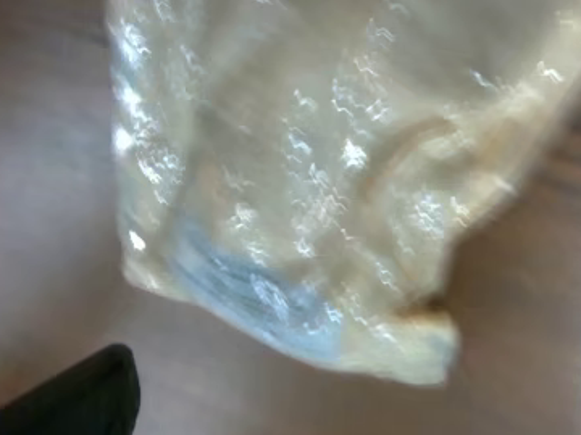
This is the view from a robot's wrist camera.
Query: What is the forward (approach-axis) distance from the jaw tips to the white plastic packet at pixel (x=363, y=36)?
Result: Estimated 9.7 cm.
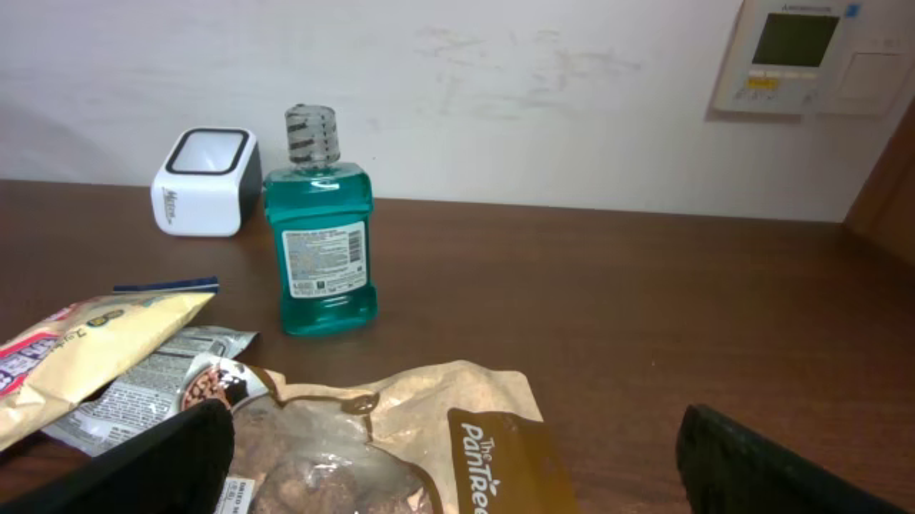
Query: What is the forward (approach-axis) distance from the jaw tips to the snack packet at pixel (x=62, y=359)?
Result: Estimated 14.1 cm.
